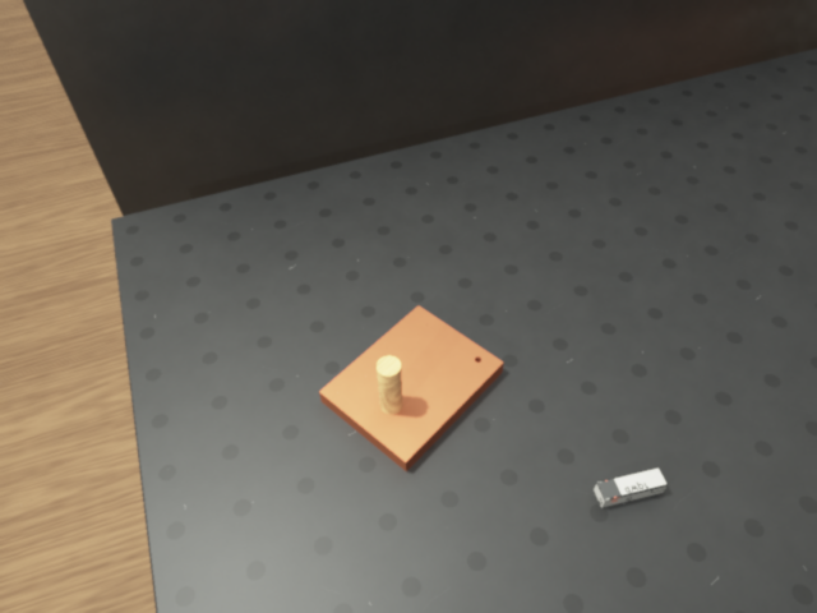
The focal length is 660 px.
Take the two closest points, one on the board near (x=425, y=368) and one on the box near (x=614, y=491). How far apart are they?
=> 14 centimetres.
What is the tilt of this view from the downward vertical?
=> 40°.
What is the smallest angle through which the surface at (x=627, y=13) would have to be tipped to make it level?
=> 90°.
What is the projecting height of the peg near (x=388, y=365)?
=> 6 centimetres.
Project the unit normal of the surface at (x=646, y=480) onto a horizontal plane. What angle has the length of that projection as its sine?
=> 0°.
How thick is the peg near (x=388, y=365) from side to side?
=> 2 centimetres.
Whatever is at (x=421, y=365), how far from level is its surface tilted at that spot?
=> 0°.
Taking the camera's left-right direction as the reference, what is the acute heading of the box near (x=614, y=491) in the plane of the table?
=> 13°.
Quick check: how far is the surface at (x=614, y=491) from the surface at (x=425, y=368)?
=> 20 centimetres.
